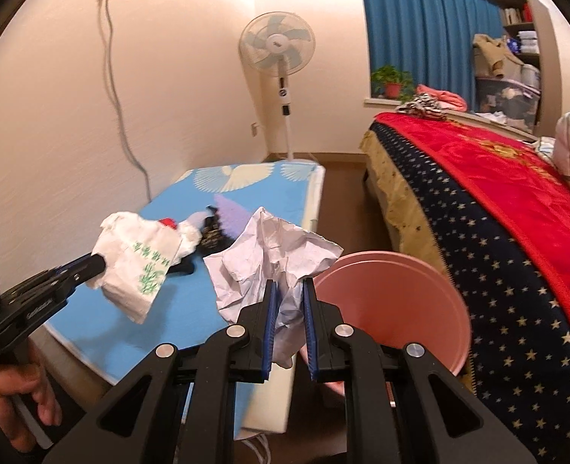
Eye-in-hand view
- Estimate depth: the surface at (454, 237). Measure in centimetres. Round it.
= 29
- How far is the crumpled white paper @ (266, 247) located from the pink bin @ (395, 304) in centimetres? Round it.
= 34
- Depth estimate for the pink bin @ (395, 304), please. Measure in centimetres. Round it.
= 37
- Which has the larger distance to the camera, the crumpled white paper @ (266, 247) or the surface at (190, 378)?
= crumpled white paper @ (266, 247)
- Find the depth of the surface at (456, 114). Measure in centimetres. Round it.
= 121
- From the camera, how far is the surface at (415, 73) in centimetres? Round it.
= 158
